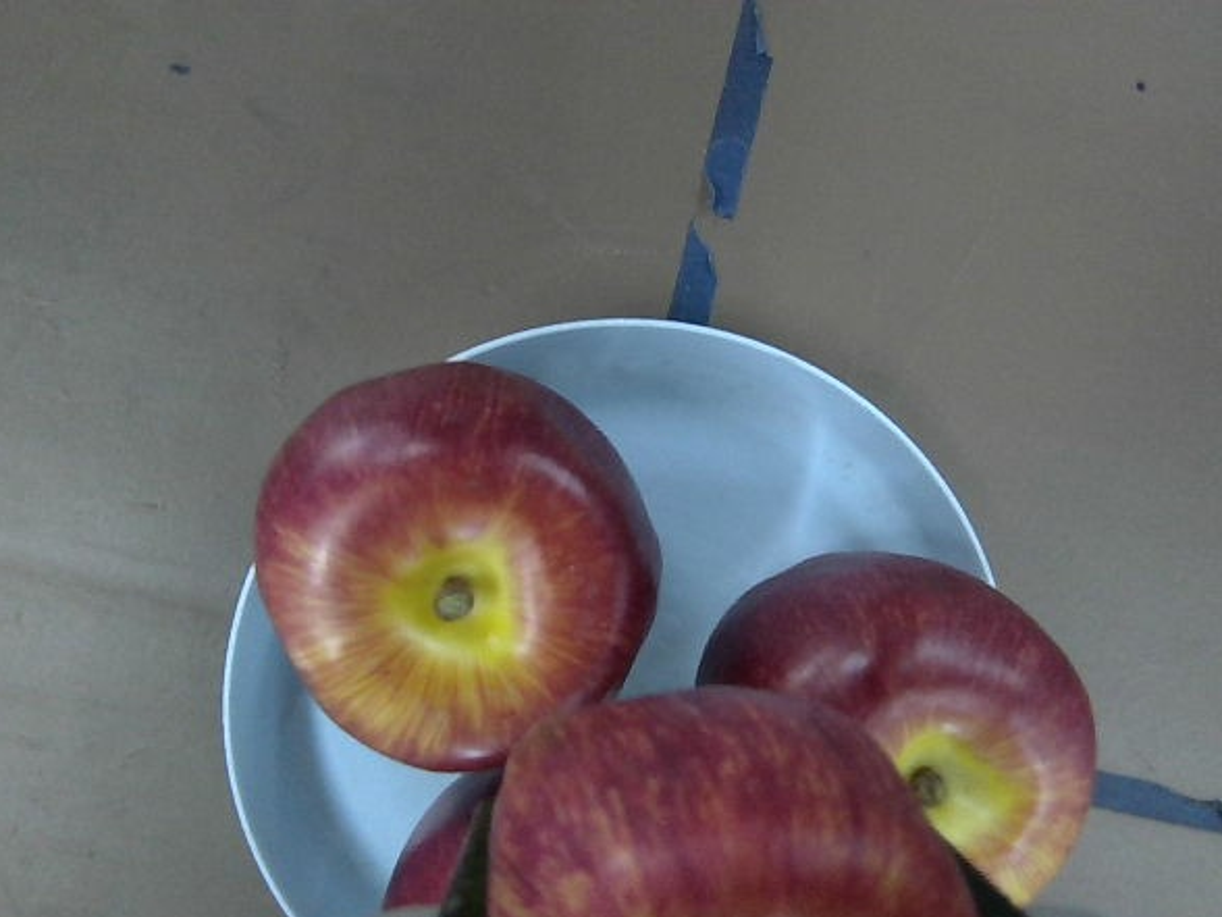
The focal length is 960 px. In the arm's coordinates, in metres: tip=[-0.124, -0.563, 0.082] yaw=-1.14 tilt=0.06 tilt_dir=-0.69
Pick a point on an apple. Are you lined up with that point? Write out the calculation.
Apple: pixel (728, 843)
Spot straight below the gripper: (659, 707)
Gap right in the picture ~ -0.003 m
Gap up in the picture ~ 0.025 m (measured parallel to the ground, though from here the point appears below the landing spot)
Picture right, in the arm's axes = (cos(yaw), sin(yaw)) = (cos(-1.14), sin(-1.14)) = (0.418, -0.909)
Picture up, in the arm's axes = (-sin(yaw), cos(yaw)) = (0.909, 0.418)
Move = gap right * picture right + gap up * picture up = -0.003 * (0.418, -0.909) + 0.025 * (0.909, 0.418) = (0.021, 0.013) m
Target = tip + move = (-0.124, -0.563) + (0.021, 0.013) = (-0.103, -0.550) m
Length of the move = sqrt(0.021**2 + 0.013**2) = 0.025 m
Lined up (within 0.02 m)? 0.025 >= 0.02, so no
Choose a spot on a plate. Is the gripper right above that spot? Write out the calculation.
Plate: pixel (790, 425)
Spot straight below the gripper: (659, 707)
Gap right in the picture ~ 0.031 m
Gap up in the picture ~ 0.070 m
Picture right, in the arm's axes = (cos(yaw), sin(yaw)) = (cos(-1.14), sin(-1.14)) = (0.418, -0.909)
Picture up, in the arm's axes = (-sin(yaw), cos(yaw)) = (0.909, 0.418)
Move = gap right * picture right + gap up * picture up = 0.031 * (0.418, -0.909) + 0.070 * (0.909, 0.418) = (0.077, 0.001) m
Target = tip + move = (-0.124, -0.563) + (0.077, 0.001) = (-0.047, -0.562) m
Length of the move = sqrt(0.077**2 + 0.001**2) = 0.077 m
Lined up (within 0.02 m)? 0.077 >= 0.02, so no
